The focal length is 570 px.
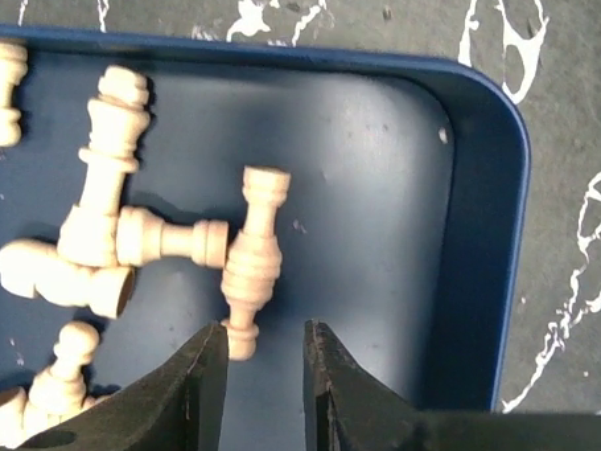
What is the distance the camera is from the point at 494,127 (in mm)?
134

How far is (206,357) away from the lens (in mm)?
118

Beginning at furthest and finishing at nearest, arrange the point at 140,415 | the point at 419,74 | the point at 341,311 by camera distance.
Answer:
the point at 341,311 > the point at 419,74 > the point at 140,415

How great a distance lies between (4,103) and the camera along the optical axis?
158 mm

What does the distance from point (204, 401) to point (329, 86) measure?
0.327 ft

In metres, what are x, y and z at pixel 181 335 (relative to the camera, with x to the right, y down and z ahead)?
(-0.038, 0.035, 0.183)

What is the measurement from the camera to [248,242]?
16.5 centimetres

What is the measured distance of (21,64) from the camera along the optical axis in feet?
0.518

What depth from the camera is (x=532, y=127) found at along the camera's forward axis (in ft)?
0.583

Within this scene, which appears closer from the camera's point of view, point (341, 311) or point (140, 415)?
point (140, 415)

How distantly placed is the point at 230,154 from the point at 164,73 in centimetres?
2.9

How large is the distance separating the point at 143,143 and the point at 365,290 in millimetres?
82

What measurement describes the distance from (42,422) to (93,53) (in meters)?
0.111

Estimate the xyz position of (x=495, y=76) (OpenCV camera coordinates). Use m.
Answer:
(0.058, -0.044, 0.175)

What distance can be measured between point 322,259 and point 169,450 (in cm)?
10.5

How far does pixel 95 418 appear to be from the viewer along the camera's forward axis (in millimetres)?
81

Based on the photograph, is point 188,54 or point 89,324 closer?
point 188,54

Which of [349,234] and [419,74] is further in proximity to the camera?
[349,234]

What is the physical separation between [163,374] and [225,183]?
83mm

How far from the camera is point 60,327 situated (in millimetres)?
180

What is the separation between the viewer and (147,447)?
0.069m

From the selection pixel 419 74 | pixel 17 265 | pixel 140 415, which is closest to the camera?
pixel 140 415

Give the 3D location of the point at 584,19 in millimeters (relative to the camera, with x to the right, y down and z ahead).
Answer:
(83, -60, 173)
